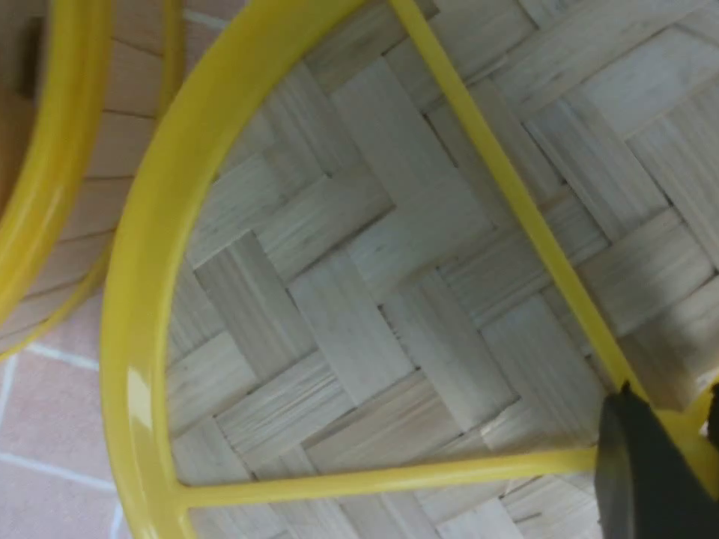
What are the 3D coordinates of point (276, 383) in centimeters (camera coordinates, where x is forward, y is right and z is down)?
(14.6, -1.8, 2.4)

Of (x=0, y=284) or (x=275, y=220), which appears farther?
(x=0, y=284)

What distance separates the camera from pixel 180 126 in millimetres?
144

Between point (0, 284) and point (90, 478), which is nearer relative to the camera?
point (0, 284)

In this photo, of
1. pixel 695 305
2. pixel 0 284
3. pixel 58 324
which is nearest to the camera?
pixel 695 305

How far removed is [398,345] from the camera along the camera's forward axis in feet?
0.453

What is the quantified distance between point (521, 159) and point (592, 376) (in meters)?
0.045

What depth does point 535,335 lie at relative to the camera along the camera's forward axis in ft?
0.432

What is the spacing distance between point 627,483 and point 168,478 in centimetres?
10.7

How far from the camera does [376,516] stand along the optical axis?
0.147 m

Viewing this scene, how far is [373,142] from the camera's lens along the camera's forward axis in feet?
0.447

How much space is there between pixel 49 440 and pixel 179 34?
6.08 inches

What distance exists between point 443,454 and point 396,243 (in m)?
0.045

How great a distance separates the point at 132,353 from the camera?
15.2 cm

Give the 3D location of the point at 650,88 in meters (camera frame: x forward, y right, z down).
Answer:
(0.128, 0.056, -0.035)

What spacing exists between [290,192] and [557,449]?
7.6cm

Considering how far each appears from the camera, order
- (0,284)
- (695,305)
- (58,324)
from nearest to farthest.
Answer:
(695,305)
(0,284)
(58,324)

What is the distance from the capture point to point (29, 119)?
0.200 m

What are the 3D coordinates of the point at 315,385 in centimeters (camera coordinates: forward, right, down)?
(14.3, -0.9, 2.5)

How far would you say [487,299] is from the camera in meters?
0.133

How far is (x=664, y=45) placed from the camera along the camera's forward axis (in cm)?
12.7

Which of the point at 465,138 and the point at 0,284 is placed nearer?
the point at 465,138

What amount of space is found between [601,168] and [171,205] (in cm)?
8.8
